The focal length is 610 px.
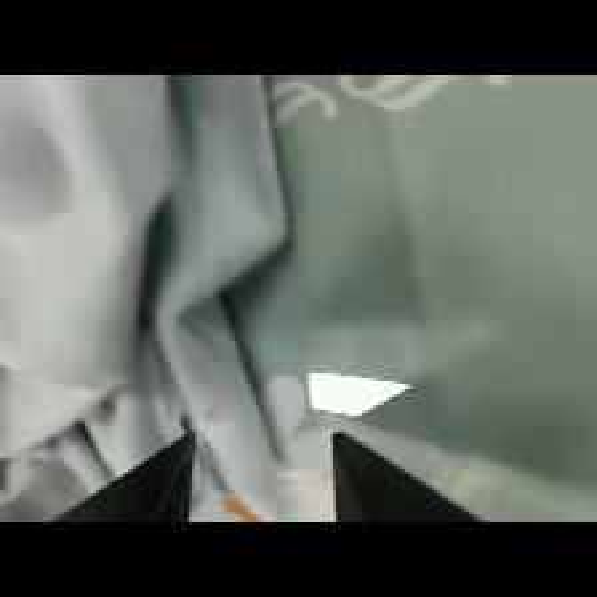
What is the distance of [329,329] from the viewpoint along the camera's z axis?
0.530 ft

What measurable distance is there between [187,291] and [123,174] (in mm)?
36

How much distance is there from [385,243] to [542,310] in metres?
0.04

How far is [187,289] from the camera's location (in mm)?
162

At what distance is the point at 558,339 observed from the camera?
0.12m

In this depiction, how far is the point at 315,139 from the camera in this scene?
5.37 inches

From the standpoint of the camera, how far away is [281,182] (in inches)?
5.84

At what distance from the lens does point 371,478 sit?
0.16 metres

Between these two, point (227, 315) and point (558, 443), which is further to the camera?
point (227, 315)

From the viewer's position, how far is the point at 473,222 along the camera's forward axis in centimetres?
12.2

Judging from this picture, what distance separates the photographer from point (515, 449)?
142 millimetres

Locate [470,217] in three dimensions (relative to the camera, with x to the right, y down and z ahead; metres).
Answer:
(0.042, -0.023, 0.122)

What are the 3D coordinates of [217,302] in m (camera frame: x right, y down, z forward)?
(-0.012, -0.008, 0.176)

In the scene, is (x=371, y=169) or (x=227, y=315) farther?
(x=227, y=315)

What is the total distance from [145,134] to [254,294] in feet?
0.18

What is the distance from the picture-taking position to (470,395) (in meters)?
0.14

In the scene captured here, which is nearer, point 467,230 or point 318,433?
point 467,230

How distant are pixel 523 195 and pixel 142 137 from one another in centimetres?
8.3

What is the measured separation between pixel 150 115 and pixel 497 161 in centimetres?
7.6

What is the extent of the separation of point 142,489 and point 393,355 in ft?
0.23

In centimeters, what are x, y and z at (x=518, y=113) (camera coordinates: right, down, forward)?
(4.6, -3.8, 10.8)
